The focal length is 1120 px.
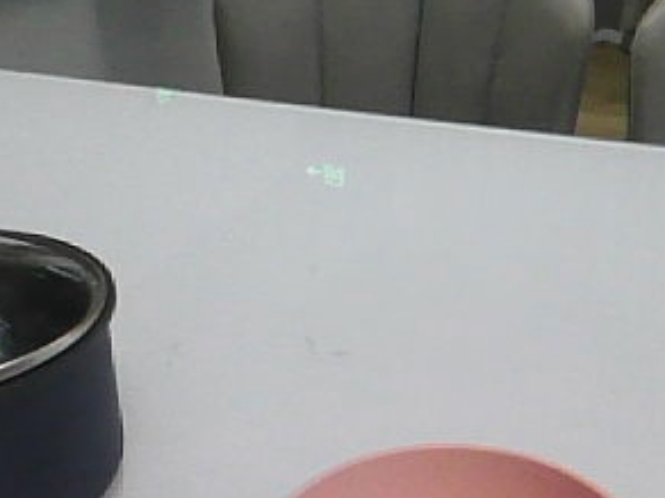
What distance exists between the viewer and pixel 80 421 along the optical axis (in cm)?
46.4

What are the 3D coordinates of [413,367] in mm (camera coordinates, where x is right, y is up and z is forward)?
(43, -63, 593)

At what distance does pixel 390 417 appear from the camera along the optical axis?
548 millimetres

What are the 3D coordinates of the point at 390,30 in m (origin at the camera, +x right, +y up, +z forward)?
(0.074, 0.275, 1.439)

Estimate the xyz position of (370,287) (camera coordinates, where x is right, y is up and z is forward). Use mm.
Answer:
(23, -23, 679)

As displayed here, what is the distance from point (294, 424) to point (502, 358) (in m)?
0.124

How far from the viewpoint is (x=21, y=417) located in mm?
432

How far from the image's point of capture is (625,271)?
2.255 ft

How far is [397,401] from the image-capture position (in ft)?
1.839

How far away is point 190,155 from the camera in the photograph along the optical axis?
2.949ft

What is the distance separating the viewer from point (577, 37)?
4.075 feet

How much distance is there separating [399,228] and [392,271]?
0.224ft

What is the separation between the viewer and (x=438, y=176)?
845 millimetres

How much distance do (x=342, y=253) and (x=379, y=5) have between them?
77.4cm

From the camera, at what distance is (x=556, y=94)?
1.269 m

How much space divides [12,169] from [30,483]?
47.1cm

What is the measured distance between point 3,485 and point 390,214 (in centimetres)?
39.6
